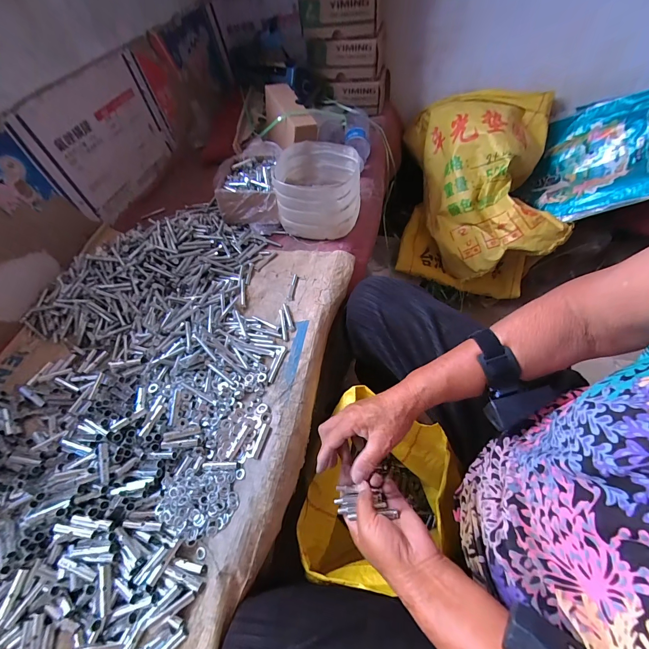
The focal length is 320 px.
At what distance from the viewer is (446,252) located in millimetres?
928

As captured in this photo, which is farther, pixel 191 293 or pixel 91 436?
pixel 191 293

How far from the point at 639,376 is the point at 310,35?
3.174 ft

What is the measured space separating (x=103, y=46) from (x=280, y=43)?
1.275 ft

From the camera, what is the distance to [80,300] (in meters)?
0.54

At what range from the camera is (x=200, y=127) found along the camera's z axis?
863 mm

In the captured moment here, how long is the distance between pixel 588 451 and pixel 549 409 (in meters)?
0.13

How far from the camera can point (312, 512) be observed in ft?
1.45

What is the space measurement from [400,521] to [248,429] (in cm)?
21.2

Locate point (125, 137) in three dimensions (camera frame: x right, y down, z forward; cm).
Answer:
(-43.9, -41.2, 69.9)

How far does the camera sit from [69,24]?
22.42 inches

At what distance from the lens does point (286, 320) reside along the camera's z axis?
516 mm

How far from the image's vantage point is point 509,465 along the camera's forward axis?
0.34 meters

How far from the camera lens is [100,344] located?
521 mm

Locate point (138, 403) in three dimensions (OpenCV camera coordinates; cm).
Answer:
(-24.6, 10.5, 41.9)

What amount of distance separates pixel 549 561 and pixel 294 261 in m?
0.52

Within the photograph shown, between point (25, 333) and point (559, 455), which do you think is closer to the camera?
point (559, 455)

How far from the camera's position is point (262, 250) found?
0.62 metres

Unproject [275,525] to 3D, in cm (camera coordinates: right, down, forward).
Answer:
(-5.7, 23.4, 37.0)

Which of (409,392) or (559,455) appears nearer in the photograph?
(559,455)

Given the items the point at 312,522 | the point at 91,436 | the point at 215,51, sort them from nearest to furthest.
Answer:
1. the point at 91,436
2. the point at 312,522
3. the point at 215,51

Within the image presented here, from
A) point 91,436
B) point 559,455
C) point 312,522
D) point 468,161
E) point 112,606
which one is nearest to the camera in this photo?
point 559,455

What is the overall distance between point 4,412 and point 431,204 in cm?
100.1
